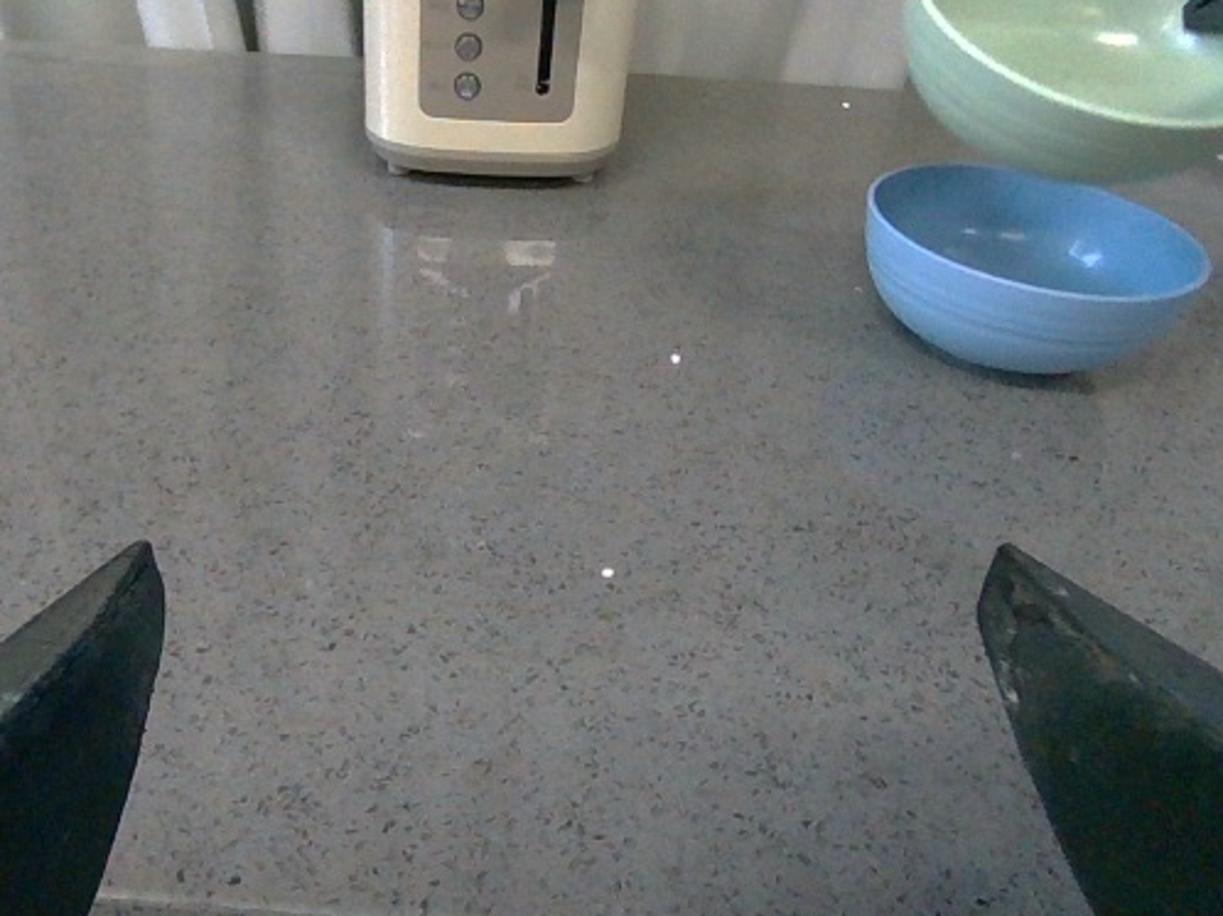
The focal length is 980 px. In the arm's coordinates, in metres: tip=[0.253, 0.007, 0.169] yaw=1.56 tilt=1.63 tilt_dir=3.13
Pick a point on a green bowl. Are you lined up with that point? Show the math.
Green bowl: pixel (1052, 52)
Going straight down, the gripper lands: below the image
Gap right in the image ≈ 0.234 m
Gap up in the image ≈ 0.342 m
Image right, in the arm's axes = (cos(yaw), sin(yaw)) = (cos(1.56), sin(1.56)) = (0.011, 1.000)
Image up, in the arm's axes = (-sin(yaw), cos(yaw)) = (-1.000, 0.011)
Move = gap right × image right + gap up × image up = 0.234 × (0.011, 1.000) + 0.342 × (-1.000, 0.011) = (-0.339, 0.238) m
Target = tip + move = (0.253, 0.007) + (-0.339, 0.238) = (-0.086, 0.245) m
Distance to move = √((-0.339)² + 0.238²) = 0.414 m
Lined up (within 0.02 m)? 0.414 ≥ 0.02, so no
